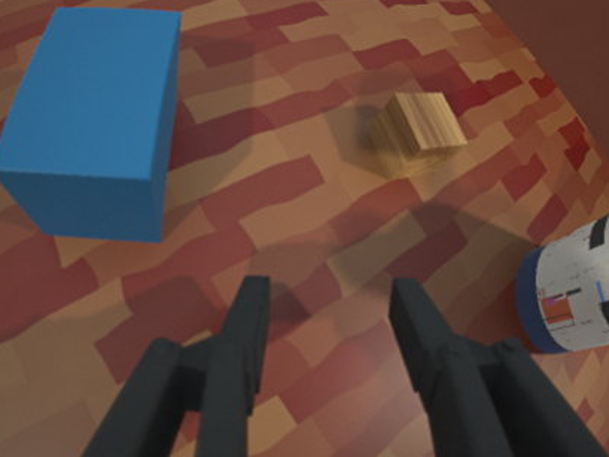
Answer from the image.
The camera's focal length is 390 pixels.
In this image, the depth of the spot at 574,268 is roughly 14.6 cm.
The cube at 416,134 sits 15.6 cm from the camera.
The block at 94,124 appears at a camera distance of 9.1 cm.
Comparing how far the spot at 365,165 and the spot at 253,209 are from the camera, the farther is the spot at 365,165.
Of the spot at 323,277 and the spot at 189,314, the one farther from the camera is the spot at 323,277.
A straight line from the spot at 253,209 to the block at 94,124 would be 7.6 cm long.
